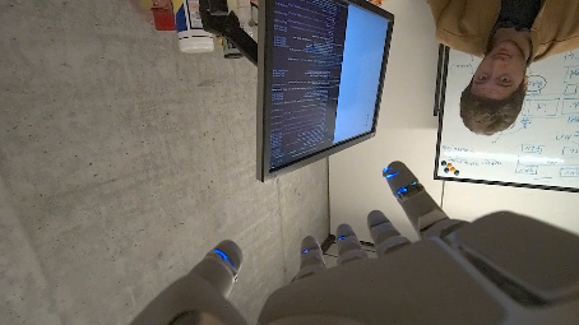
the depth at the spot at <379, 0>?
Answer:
Around 170.8 cm
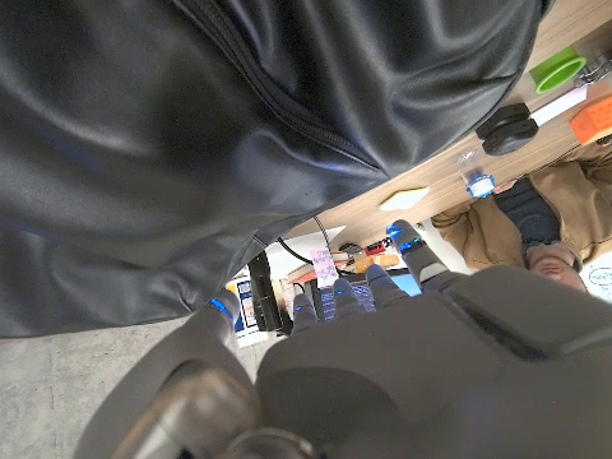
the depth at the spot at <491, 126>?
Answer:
Around 49.3 cm
